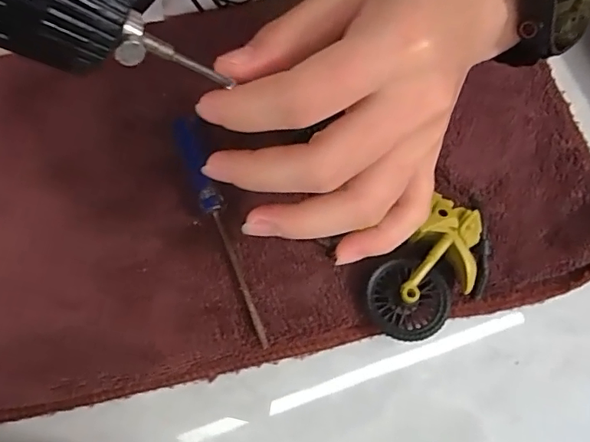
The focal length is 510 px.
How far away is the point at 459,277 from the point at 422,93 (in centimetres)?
11.1

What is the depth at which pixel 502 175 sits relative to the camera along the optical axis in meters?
0.278

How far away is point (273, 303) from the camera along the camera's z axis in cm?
24.5

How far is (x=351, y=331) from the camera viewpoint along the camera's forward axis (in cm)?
25.0

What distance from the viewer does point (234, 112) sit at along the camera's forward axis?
169 millimetres

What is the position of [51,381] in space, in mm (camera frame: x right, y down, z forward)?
(-107, 70, 220)

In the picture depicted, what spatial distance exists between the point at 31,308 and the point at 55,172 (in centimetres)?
7.3

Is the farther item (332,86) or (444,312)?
(444,312)

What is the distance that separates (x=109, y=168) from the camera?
268mm

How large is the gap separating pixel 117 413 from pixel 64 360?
3.4 cm

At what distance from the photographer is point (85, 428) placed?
0.751 feet

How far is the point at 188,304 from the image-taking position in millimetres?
241

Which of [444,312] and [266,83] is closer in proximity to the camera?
[266,83]

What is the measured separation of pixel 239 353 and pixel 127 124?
0.454 ft

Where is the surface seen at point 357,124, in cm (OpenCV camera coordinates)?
(1.9, -3.1, 16.5)

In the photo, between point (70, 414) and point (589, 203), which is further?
point (589, 203)

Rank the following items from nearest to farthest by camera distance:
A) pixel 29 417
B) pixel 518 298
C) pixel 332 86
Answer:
pixel 332 86
pixel 29 417
pixel 518 298

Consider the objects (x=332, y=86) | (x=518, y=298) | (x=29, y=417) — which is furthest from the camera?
(x=518, y=298)

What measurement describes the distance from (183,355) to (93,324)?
0.144 feet

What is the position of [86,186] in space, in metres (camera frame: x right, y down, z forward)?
(-0.111, -0.018, 0.262)

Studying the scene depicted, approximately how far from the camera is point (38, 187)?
0.256 metres

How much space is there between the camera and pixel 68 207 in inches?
10.06

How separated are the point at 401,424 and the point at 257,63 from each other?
17.8 cm
